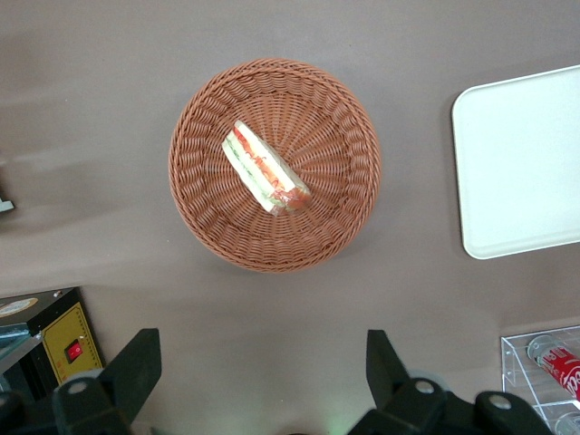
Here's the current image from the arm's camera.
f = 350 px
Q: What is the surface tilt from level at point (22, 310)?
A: 89°.
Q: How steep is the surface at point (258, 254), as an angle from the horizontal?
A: 58°.
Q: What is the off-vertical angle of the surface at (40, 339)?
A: 2°.
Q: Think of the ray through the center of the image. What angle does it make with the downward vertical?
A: 13°.
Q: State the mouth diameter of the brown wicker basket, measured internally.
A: 27 centimeters.
